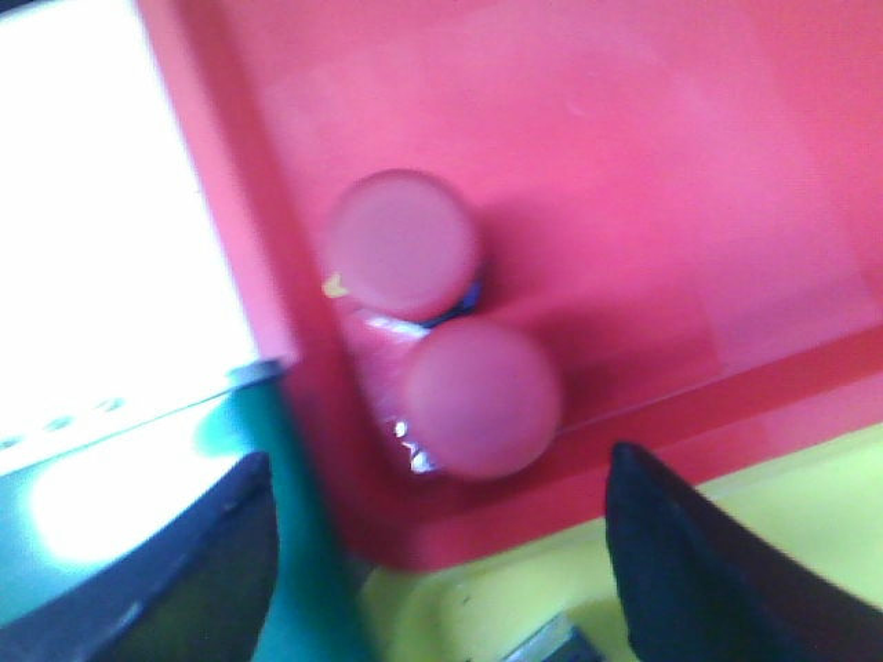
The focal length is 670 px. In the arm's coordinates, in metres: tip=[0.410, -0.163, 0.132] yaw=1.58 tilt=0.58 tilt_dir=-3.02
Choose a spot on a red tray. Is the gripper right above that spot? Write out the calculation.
Red tray: pixel (667, 162)
Going straight down, the gripper lands at: (459, 492)
Error right in the image: about 0.069 m
Error up in the image: about 0.102 m
Image right, in the arm's axes = (cos(yaw), sin(yaw)) = (cos(1.58), sin(1.58)) = (-0.009, 1.000)
Image up, in the arm's axes = (-sin(yaw), cos(yaw)) = (-1.000, -0.009)
Move = error right * image right + error up * image up = 0.069 * (-0.009, 1.000) + 0.102 * (-1.000, -0.009) = (-0.103, 0.068) m
New position = tip + move = (0.410, -0.163) + (-0.103, 0.068) = (0.307, -0.095) m
Length of the move = sqrt((-0.103)^2 + 0.068^2) = 0.123 m
Lined up (within 0.02 m)? 0.123 >= 0.02, so no
